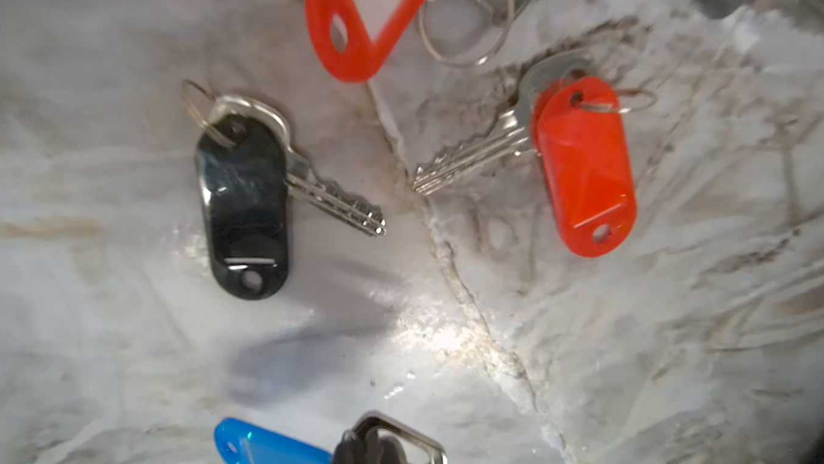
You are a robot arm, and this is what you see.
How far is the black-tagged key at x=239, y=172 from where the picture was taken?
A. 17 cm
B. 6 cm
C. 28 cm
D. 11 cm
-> D
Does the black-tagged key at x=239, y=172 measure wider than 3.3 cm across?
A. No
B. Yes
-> A
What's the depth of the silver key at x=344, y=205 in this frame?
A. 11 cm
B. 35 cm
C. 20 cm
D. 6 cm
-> A
